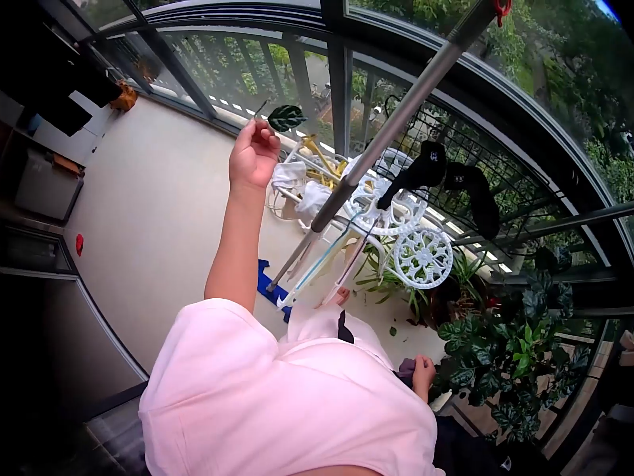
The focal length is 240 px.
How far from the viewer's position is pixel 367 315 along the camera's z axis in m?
1.27

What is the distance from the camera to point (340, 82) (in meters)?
0.54

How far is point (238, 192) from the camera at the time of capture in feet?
1.11

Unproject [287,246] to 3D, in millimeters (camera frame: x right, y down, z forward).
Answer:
(-173, 47, 1398)

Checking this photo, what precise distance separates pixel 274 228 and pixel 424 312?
0.92m

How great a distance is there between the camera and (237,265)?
34.8 cm

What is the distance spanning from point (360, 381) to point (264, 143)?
366 mm

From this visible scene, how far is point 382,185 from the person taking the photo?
0.54 metres

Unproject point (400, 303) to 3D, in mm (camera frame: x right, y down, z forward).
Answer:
(447, 348, 1212)

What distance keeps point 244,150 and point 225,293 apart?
0.713ft

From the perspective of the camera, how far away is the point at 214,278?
1.154 feet

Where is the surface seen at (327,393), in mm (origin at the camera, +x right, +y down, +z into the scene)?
(12, 155, 206)

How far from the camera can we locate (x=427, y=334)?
44.53 inches

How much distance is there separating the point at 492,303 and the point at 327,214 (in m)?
0.82

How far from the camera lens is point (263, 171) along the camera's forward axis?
1.153 ft

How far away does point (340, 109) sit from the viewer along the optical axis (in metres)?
0.66
